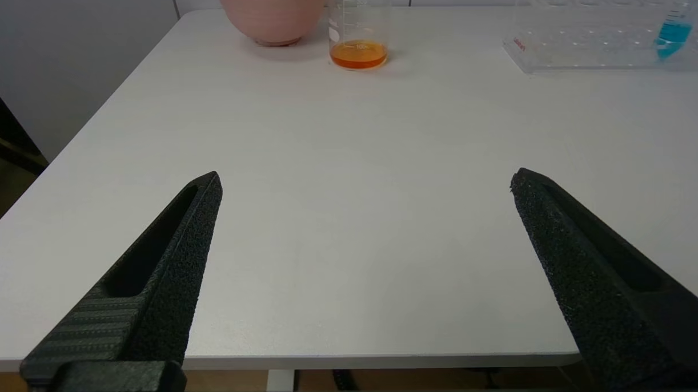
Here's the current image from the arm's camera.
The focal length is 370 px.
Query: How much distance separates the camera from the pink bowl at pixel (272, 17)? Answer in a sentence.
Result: From the viewpoint of this photo, the pink bowl at pixel (272, 17) is 0.45 meters away.
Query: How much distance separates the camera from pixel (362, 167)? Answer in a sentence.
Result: From the viewpoint of this photo, pixel (362, 167) is 0.33 meters away.
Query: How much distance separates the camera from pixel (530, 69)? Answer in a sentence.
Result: From the viewpoint of this photo, pixel (530, 69) is 0.45 meters away.
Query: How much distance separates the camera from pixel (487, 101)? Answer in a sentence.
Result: From the viewpoint of this photo, pixel (487, 101) is 0.40 meters away.
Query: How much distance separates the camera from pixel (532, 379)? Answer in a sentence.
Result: From the viewpoint of this photo, pixel (532, 379) is 0.22 meters away.
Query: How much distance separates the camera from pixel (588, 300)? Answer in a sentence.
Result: From the viewpoint of this photo, pixel (588, 300) is 0.08 meters away.
